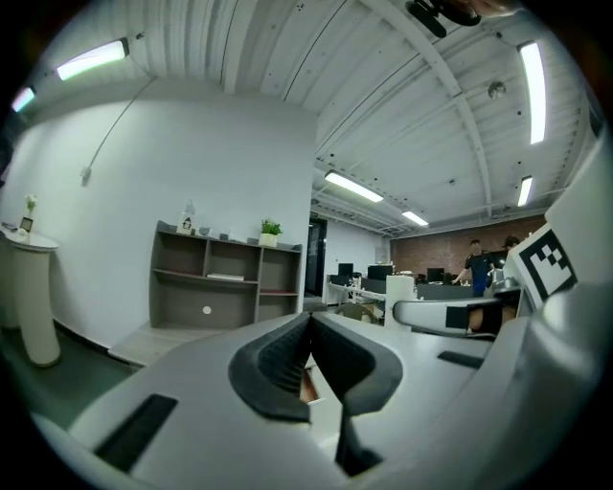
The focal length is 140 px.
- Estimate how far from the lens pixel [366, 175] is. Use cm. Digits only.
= 241.4
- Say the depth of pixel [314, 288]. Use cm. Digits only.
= 429.2
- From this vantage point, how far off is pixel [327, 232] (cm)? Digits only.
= 427.5
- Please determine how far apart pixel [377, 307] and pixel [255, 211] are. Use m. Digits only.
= 3.136
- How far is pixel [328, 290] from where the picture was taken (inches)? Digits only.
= 156.4
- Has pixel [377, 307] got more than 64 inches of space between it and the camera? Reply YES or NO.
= YES
